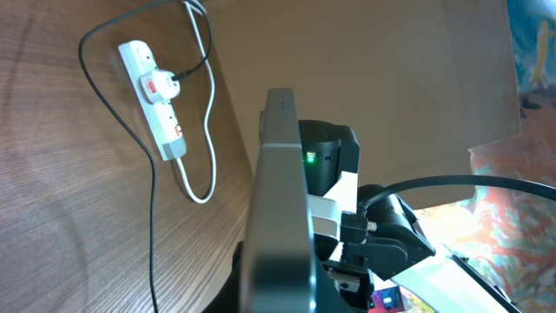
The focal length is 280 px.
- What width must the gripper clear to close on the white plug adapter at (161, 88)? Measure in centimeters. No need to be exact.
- 4 centimeters.
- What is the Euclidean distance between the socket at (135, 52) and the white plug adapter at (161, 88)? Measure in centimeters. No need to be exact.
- 7 centimeters.
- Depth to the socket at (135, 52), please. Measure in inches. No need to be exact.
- 18 inches.
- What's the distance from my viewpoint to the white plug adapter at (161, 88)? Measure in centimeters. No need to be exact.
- 44 centimeters.
